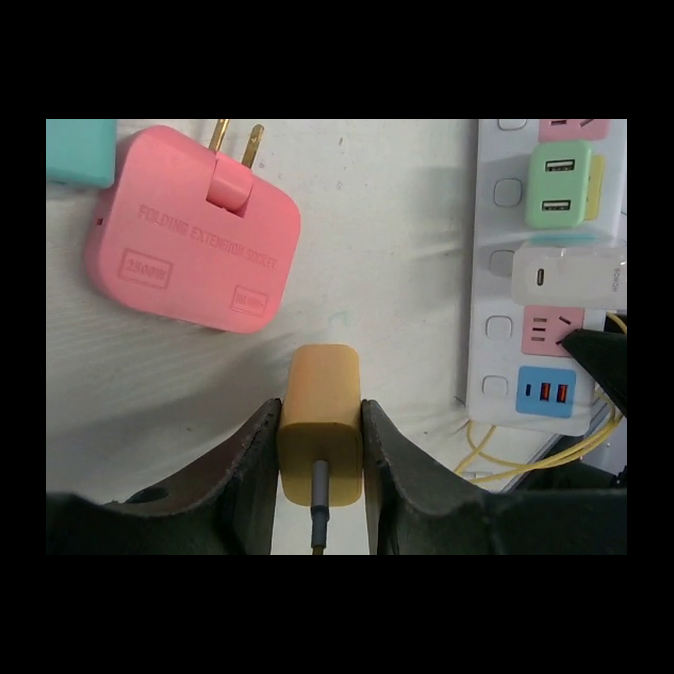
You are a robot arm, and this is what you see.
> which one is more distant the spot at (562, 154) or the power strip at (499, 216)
The power strip at (499, 216)
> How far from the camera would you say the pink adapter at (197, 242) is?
Roughly 132 millimeters
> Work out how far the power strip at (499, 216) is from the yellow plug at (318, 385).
Roughly 178 millimeters
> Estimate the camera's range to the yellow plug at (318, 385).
Roughly 138 millimeters
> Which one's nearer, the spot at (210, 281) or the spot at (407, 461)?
The spot at (407, 461)
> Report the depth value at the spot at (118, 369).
Roughly 138 millimeters
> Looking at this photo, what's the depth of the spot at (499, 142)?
Roughly 239 millimeters
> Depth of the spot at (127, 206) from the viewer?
Roughly 116 millimeters
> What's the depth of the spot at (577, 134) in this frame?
Roughly 213 millimeters
